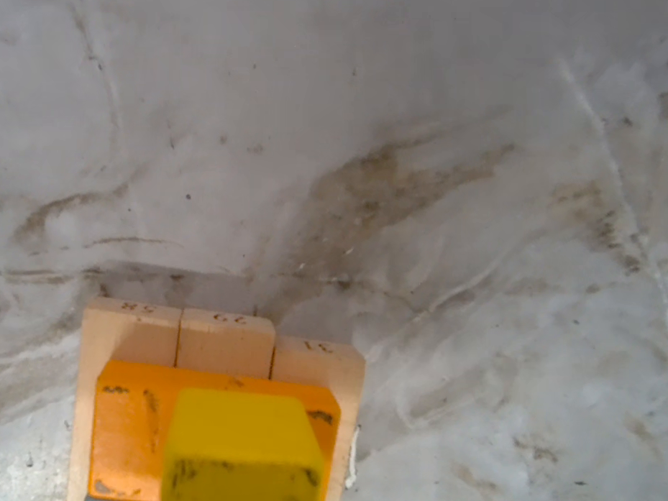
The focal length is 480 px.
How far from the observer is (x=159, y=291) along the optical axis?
12.9 centimetres

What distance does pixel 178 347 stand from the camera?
4.61 inches

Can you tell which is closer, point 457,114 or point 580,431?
point 457,114

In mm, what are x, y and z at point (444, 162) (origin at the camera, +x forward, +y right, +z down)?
(144, 28, -22)

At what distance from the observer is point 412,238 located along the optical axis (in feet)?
0.473

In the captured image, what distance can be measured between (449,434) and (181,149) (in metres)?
0.112

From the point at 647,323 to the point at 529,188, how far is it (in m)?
0.055

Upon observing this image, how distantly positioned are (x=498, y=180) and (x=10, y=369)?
146 mm

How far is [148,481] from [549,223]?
0.127 metres

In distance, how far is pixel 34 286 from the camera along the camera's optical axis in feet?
0.394

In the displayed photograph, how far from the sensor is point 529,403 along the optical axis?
0.159 m

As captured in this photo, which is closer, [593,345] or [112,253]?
[112,253]

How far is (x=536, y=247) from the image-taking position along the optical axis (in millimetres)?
153

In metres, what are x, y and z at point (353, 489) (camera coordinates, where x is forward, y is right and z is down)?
(0.149, 0.005, 0.070)

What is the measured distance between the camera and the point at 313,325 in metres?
0.140

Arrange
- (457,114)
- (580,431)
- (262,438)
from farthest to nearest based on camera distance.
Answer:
1. (580,431)
2. (457,114)
3. (262,438)

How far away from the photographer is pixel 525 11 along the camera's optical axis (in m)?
0.145

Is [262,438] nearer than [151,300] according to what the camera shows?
Yes

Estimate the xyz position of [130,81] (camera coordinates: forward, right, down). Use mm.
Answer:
(122, -53, -40)

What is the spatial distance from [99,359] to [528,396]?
126 mm

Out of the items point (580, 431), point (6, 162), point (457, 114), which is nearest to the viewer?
point (6, 162)

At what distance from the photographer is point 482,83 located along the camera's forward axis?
144 millimetres

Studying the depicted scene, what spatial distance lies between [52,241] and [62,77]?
0.130 ft
